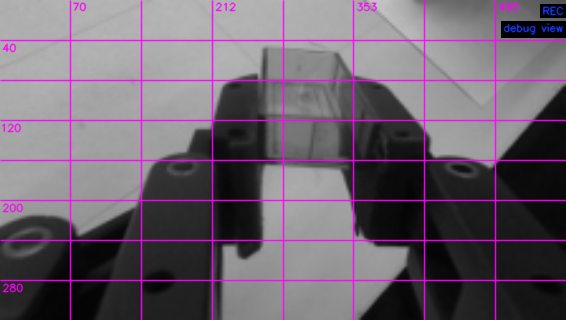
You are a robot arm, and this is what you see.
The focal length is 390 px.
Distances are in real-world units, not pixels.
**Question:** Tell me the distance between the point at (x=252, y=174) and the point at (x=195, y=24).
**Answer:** 16.3cm

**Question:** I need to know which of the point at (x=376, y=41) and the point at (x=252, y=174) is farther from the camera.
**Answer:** The point at (x=376, y=41)

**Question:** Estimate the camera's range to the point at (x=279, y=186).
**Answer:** 19.0cm

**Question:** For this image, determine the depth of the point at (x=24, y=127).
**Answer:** 17.6cm

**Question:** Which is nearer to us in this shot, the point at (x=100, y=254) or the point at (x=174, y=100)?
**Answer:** The point at (x=100, y=254)

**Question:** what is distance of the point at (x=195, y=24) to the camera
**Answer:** 22.1cm

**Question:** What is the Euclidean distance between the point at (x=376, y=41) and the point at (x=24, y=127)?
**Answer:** 20.0cm

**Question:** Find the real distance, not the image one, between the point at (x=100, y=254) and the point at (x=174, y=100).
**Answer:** 13.4cm

